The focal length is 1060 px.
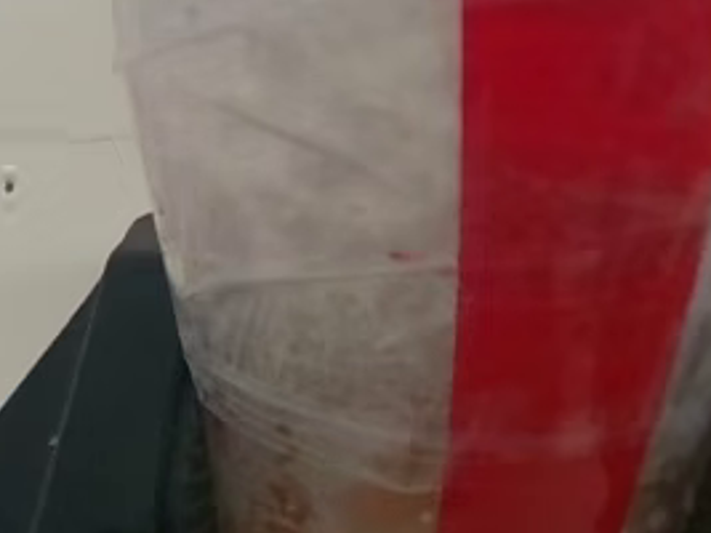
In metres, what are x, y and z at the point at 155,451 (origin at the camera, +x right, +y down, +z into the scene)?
(-0.011, 0.010, 0.061)

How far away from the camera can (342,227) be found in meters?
0.058

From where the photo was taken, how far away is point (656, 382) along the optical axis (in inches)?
2.44

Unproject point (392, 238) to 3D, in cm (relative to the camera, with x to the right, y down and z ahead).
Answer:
(0.2, -0.2, 5.8)

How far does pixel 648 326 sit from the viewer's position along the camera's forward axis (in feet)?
0.197

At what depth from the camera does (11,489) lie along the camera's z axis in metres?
0.061

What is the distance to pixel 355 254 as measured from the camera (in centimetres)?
5.9

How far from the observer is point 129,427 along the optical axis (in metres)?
0.062

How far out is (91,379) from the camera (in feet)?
0.211

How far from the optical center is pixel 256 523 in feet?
0.228

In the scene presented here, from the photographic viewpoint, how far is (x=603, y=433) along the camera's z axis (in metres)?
0.063
